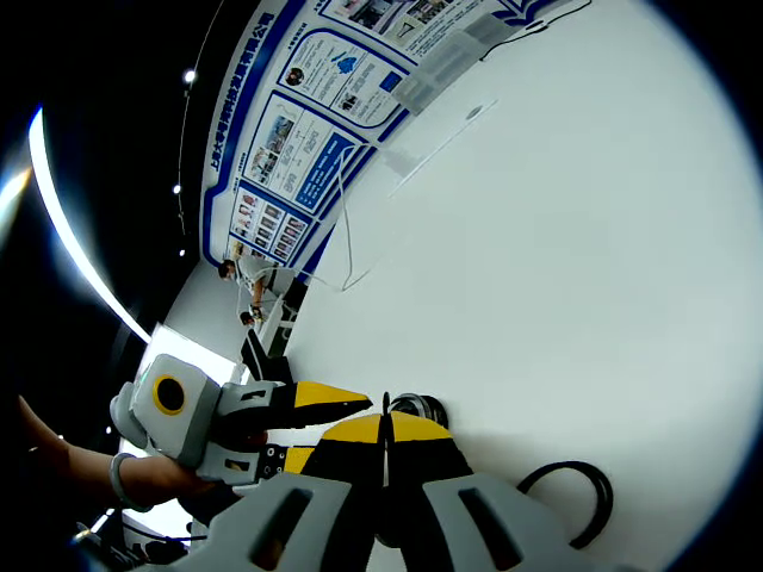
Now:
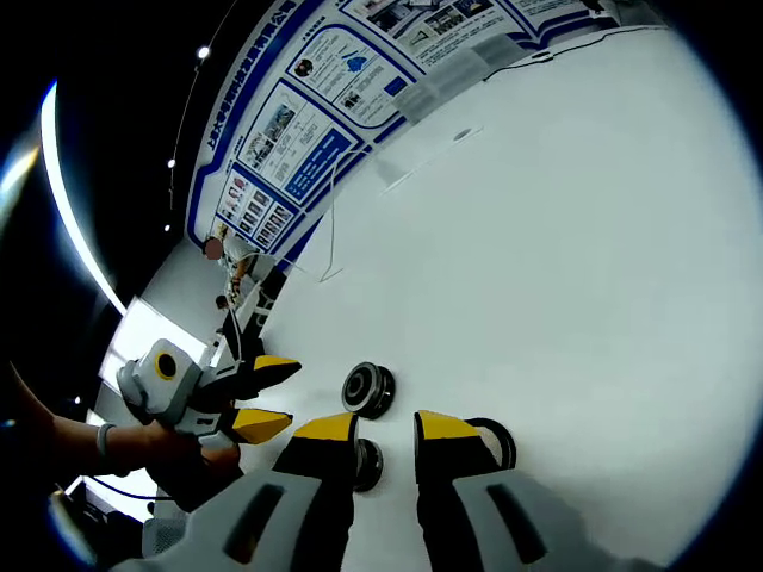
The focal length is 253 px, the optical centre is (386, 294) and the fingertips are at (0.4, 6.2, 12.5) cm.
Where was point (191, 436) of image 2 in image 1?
[221, 484]
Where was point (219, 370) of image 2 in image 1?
[245, 392]
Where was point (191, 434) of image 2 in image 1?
[221, 482]
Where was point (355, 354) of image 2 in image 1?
[391, 376]
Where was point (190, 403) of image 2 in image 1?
[211, 436]
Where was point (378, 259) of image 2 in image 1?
[403, 259]
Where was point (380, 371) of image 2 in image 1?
[428, 403]
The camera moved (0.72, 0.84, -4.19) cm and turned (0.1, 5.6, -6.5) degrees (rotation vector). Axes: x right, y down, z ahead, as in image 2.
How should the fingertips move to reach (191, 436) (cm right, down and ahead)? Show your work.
In image 1: (221, 484)
Lens distortion: too large to triangulate
Estimated depth ≈ 15.6 cm
Right of the camera ≈ -18.4 cm
Down from the camera ≈ 13.5 cm
From the fingertips = (right, down, depth) − fingertips = (-18.4, 13.5, 15.6) − (0.4, 6.2, 12.5) = (-18.8, 7.3, 3.1) cm
If I closed now, would that point be between the fingertips? no
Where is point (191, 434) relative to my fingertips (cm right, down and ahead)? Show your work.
In image 1: (221, 482)
Lens distortion: too large to triangulate
Estimated depth ≈ 15.3 cm
Right of the camera ≈ -17.9 cm
Down from the camera ≈ 12.9 cm
From the fingertips = (right, down, depth) − fingertips = (-17.9, 12.9, 15.3) − (0.4, 6.2, 12.5) = (-18.3, 6.7, 2.8) cm
If I closed now, would that point be between the fingertips? no
